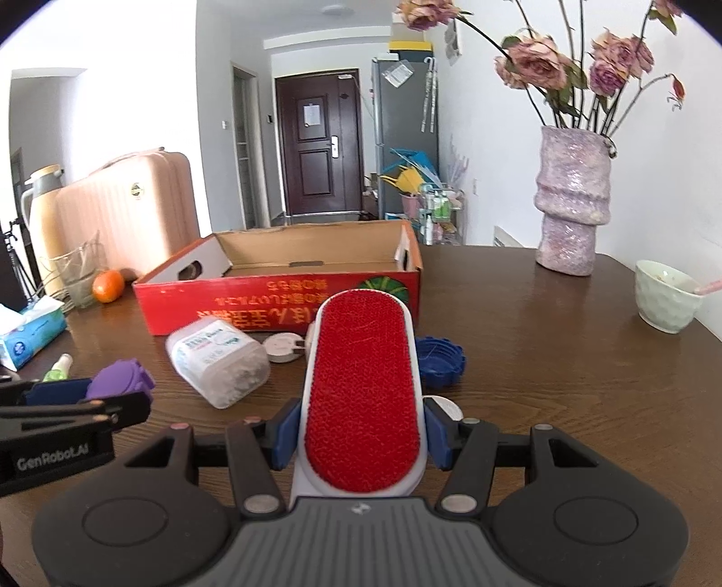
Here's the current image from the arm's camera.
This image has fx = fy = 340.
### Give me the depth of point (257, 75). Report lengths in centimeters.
About 320.3 cm from the camera.

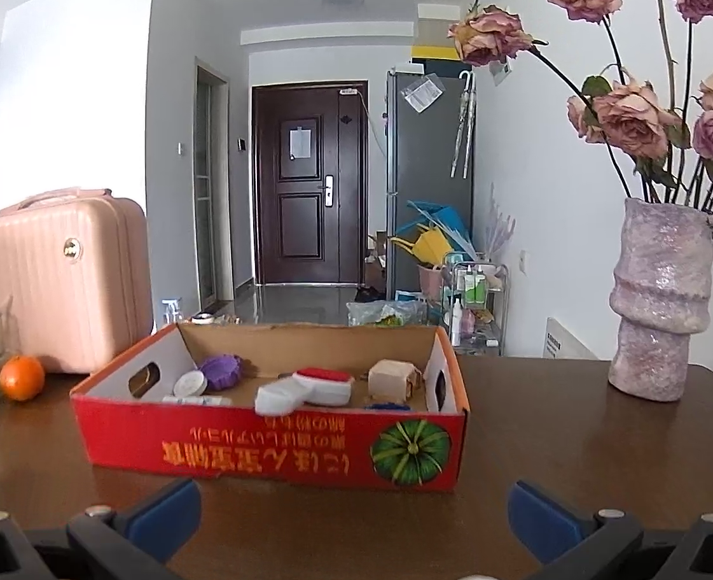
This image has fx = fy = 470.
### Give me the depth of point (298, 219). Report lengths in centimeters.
About 486.7 cm from the camera.

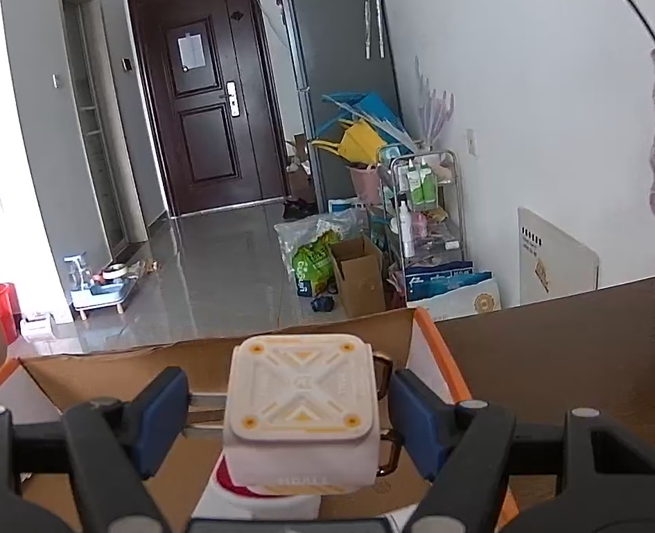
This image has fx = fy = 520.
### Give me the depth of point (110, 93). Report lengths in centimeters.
About 360.1 cm from the camera.

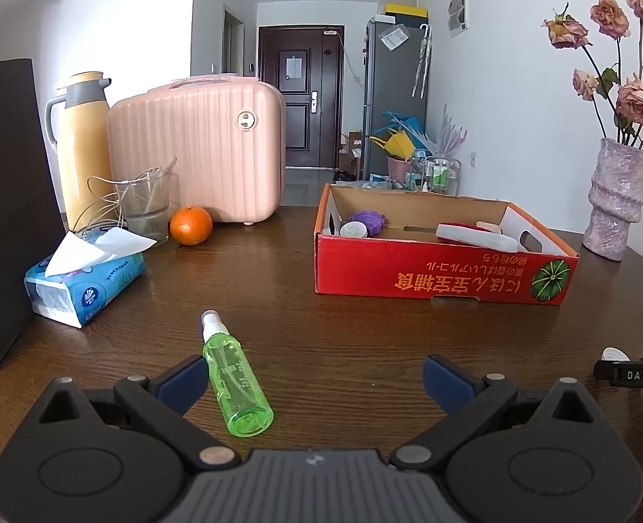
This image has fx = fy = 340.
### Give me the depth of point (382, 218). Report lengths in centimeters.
About 56.0 cm from the camera.

